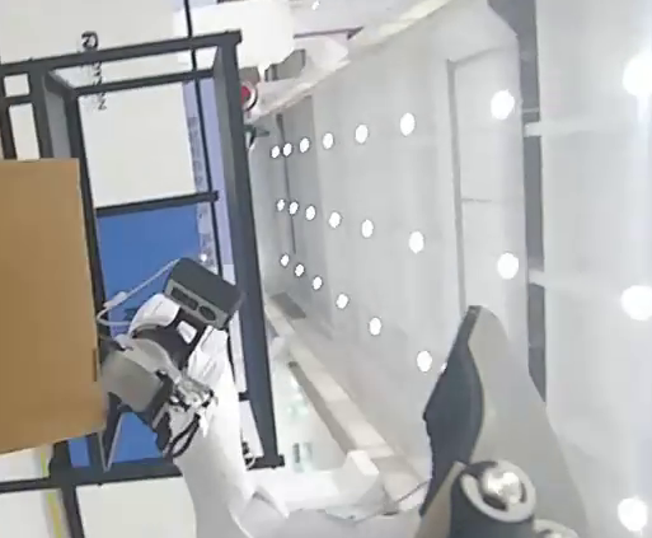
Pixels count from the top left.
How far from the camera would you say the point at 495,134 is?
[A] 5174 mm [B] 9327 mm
[A] 5174 mm

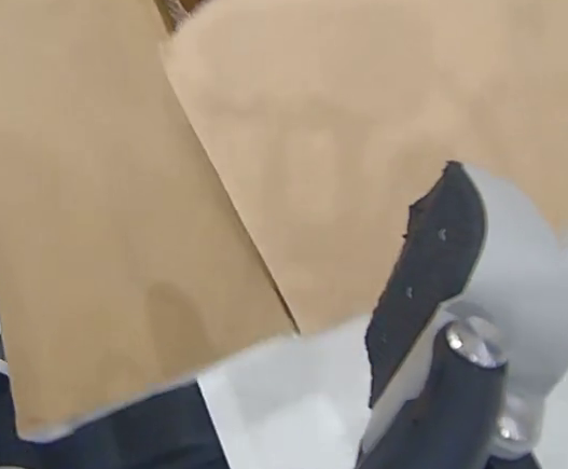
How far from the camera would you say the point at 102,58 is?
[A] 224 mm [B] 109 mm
[A] 224 mm

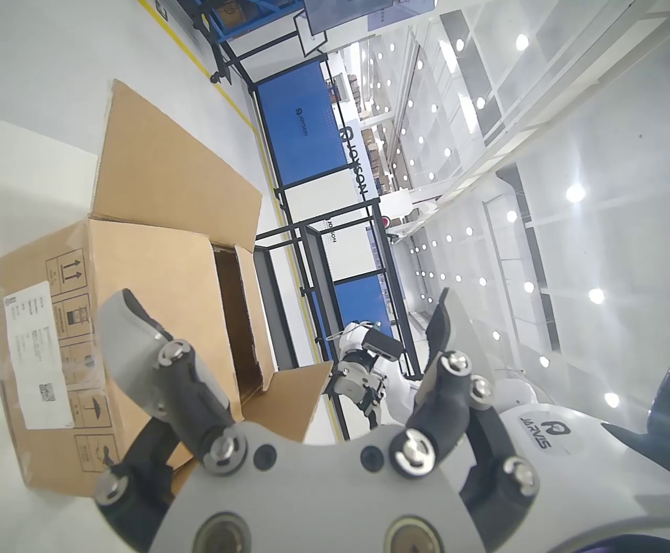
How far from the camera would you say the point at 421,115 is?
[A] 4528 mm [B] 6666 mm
[A] 4528 mm

